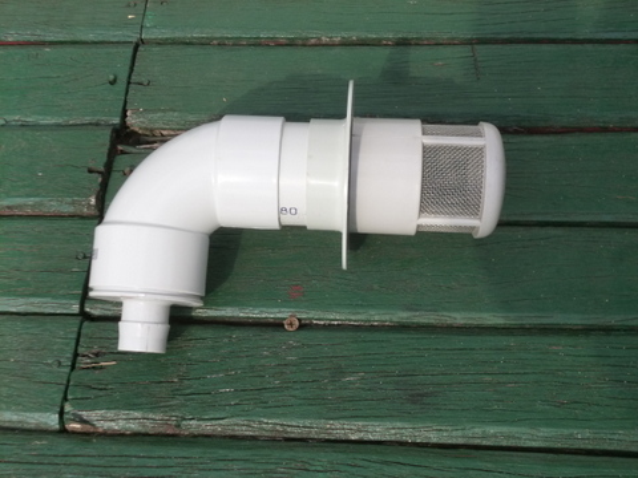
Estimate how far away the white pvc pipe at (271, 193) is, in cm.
71.2
